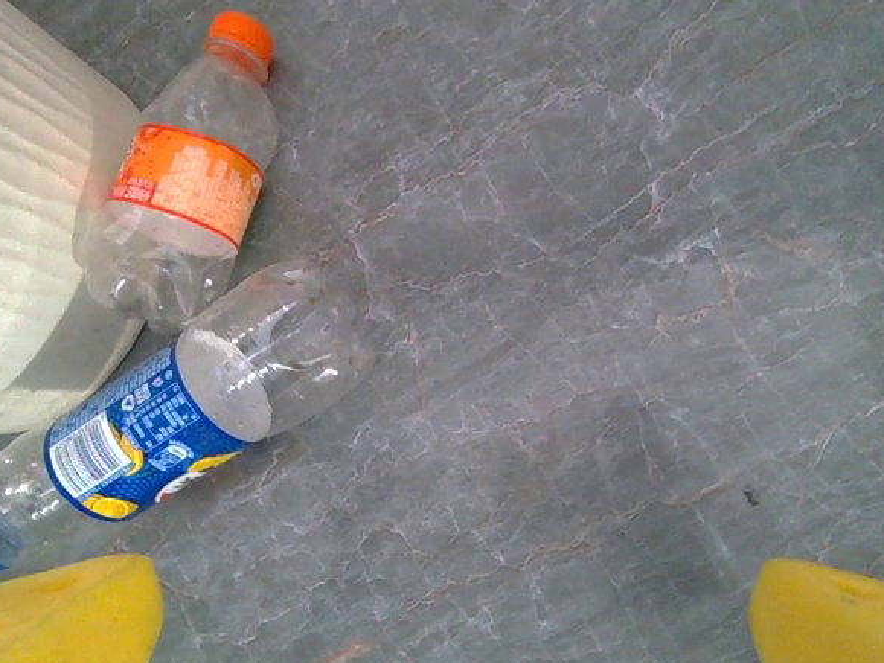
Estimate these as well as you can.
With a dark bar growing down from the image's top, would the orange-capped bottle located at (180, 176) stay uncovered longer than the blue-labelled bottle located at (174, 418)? no
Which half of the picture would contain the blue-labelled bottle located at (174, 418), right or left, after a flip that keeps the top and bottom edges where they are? right
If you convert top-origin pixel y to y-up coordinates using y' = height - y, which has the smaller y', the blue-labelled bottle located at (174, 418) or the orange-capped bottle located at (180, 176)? the blue-labelled bottle
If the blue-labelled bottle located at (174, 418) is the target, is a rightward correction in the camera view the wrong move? yes
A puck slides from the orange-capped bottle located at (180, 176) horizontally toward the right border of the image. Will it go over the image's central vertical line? yes
